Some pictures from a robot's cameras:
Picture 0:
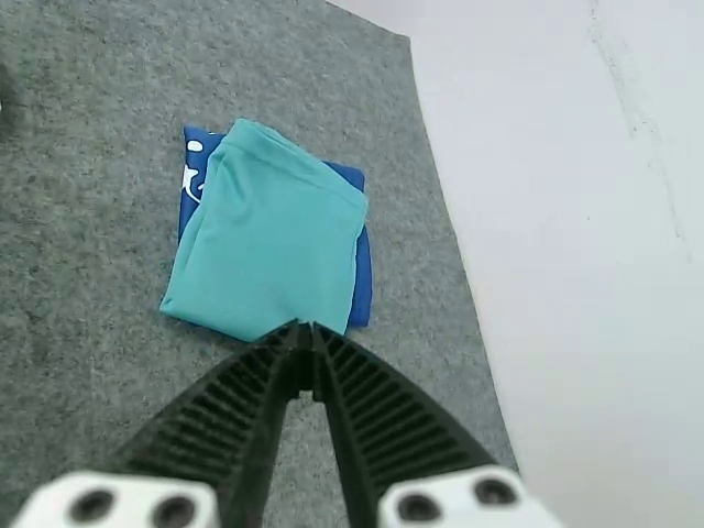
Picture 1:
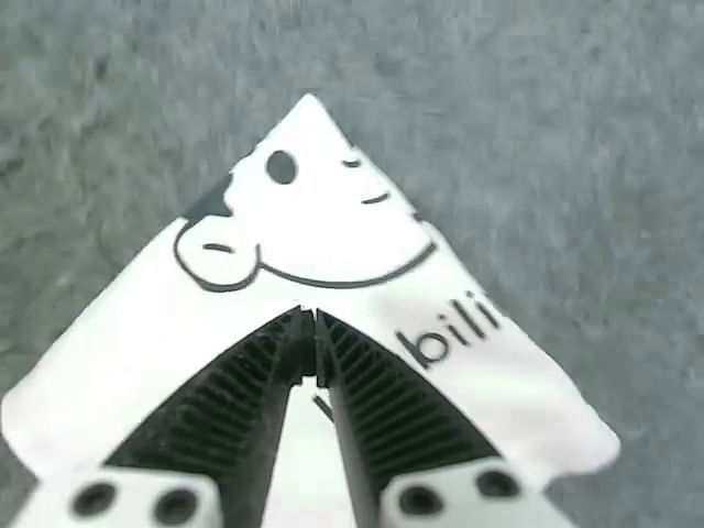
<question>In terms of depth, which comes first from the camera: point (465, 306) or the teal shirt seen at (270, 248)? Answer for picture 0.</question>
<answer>the teal shirt seen at (270, 248)</answer>
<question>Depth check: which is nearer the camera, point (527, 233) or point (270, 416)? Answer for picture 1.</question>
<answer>point (270, 416)</answer>
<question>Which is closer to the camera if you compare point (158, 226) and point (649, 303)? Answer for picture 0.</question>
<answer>point (158, 226)</answer>
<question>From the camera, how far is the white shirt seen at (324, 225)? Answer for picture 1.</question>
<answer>about 18.0 centimetres</answer>
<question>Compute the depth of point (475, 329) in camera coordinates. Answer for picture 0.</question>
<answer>about 57.9 centimetres</answer>
